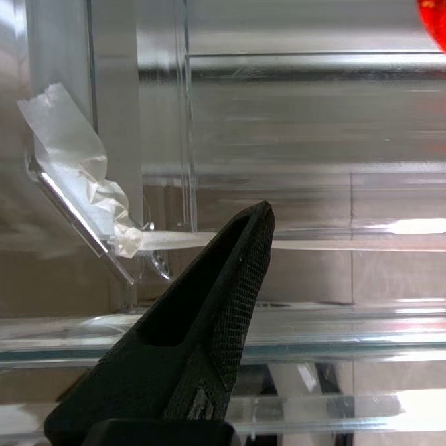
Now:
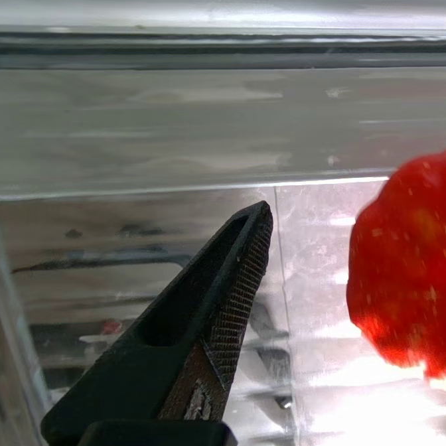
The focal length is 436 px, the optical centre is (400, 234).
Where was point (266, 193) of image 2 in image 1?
[360, 172]
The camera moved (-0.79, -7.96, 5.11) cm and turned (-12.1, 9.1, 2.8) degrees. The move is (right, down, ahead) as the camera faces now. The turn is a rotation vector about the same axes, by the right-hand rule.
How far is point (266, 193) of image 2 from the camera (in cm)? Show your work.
Same point in image 1: (360, 172)
Lens distortion: small
With the camera's turn undone = (360, 172) rotated by (12.1, -9.1, -2.8) degrees = (278, 74)
Parallax in y = 74 − 193 = -119 px
Pixels from centre = 74 − 234 = -160 px
Depth = (focal length × move down − pixels from centre × move ahead) / parallax = (436 × (-7.96) − (-160) × 5.11) / (-119) = (-3470.56 − (-817.6)) / (-119) = -2652.96 / (-119) = 22.3 cm
